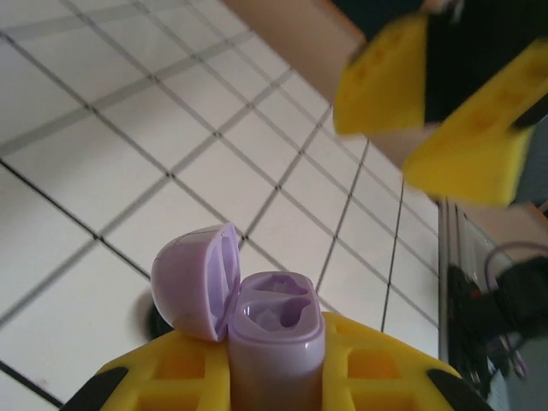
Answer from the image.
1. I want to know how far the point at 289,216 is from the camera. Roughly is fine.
The camera depth at the point at 289,216 is 416 millimeters.
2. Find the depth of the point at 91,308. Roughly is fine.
The picture puts the point at 91,308 at a depth of 243 millimeters.
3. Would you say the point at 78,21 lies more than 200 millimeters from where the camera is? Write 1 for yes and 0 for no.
1
